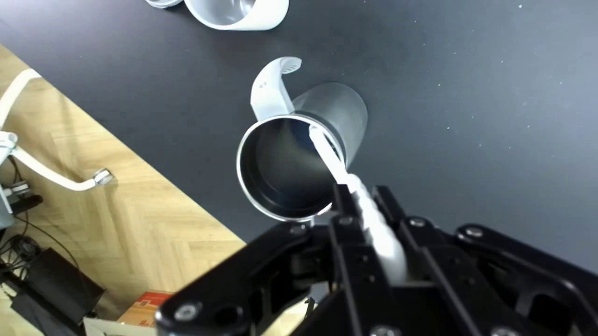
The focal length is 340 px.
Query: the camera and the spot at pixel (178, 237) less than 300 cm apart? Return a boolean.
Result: true
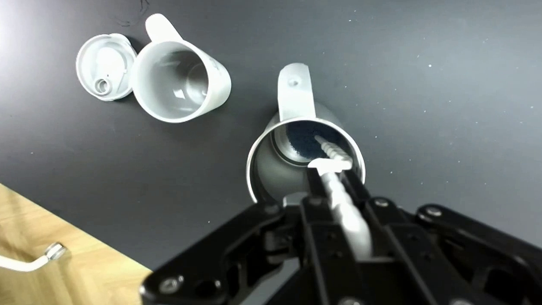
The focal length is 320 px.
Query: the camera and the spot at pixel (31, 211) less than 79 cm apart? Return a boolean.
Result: false
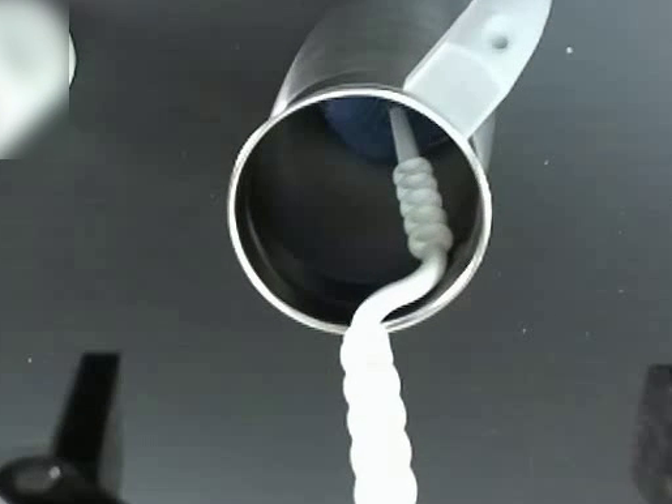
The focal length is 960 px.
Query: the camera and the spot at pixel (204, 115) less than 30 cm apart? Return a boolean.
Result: false
